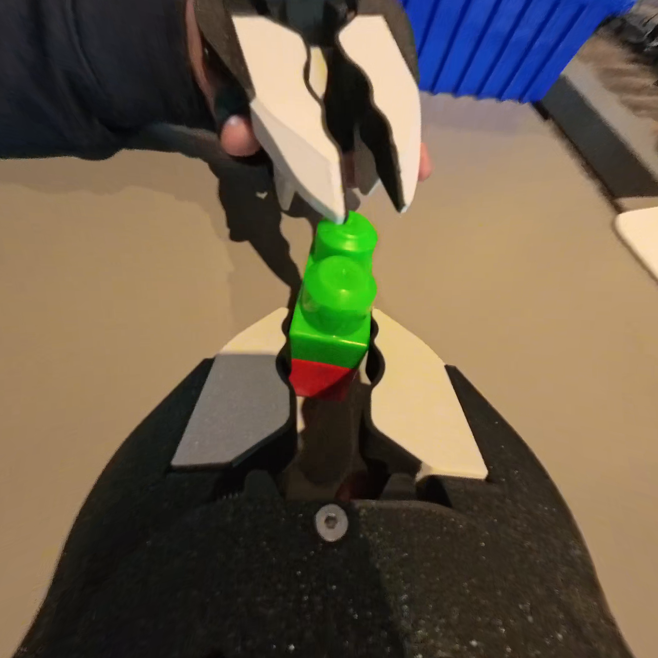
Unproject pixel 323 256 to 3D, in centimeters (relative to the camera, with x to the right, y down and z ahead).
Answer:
(-0.2, -3.1, 11.8)

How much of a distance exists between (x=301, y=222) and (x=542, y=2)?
0.341 metres

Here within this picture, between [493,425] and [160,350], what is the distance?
0.566 feet

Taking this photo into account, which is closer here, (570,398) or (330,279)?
(330,279)

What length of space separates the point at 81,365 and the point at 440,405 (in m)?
0.188

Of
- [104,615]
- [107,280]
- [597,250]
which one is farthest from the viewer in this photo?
[597,250]

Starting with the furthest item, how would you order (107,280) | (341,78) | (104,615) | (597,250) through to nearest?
(597,250) > (107,280) > (341,78) > (104,615)

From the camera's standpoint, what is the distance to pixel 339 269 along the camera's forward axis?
0.326 ft

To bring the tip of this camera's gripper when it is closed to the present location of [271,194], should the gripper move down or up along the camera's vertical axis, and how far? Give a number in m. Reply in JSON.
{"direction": "up", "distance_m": 0.105}

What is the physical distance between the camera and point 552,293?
23.6cm

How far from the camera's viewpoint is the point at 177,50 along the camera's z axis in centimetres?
18.3

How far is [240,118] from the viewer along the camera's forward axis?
4.82 inches

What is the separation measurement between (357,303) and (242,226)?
0.516ft

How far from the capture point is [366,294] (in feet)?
0.322

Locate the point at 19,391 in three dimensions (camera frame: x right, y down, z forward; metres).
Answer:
(-0.164, 0.033, 0.146)

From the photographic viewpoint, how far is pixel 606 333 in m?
0.227

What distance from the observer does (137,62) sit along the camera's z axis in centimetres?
18.5

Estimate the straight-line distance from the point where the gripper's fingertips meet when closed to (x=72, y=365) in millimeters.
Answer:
148

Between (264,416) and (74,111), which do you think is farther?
(74,111)

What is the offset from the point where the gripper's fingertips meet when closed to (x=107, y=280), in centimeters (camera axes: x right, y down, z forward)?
(-14.4, -2.4, 3.4)

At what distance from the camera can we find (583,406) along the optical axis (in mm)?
197

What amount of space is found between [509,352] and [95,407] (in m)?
0.267

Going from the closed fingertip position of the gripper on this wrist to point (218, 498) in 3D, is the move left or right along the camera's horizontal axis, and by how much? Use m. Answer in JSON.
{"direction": "left", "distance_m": 0.024}

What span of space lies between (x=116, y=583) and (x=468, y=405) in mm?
83

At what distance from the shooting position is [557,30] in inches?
11.82

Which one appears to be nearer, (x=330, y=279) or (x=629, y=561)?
(x=330, y=279)

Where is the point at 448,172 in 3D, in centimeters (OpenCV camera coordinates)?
(12.2, -16.0, 28.1)
